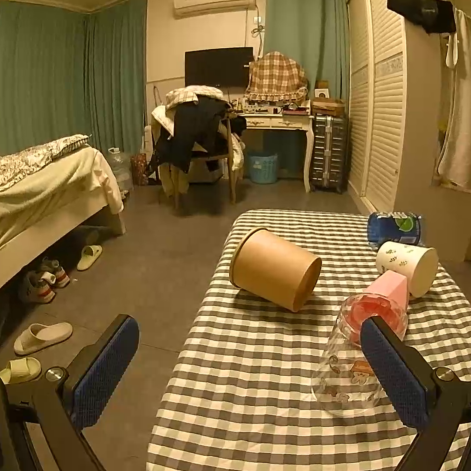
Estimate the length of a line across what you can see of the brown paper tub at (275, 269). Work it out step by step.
Real span ≈ 7.1 cm
Opposite edges: (261, 296), (287, 241)
Span in pixels = √((287 − 261)² + (296 − 241)²) = 61 px
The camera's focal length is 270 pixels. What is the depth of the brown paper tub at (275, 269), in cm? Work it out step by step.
Depth = focal length × real span / span in pixels = 270 × 7.1 / 61 = 31.4 cm
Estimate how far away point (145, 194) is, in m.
2.369
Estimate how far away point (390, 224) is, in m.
0.417
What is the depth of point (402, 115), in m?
1.027
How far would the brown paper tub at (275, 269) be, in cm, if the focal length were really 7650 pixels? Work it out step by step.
Depth = focal length × real span / span in pixels = 7650 × 7.1 / 61 = 890.4 cm
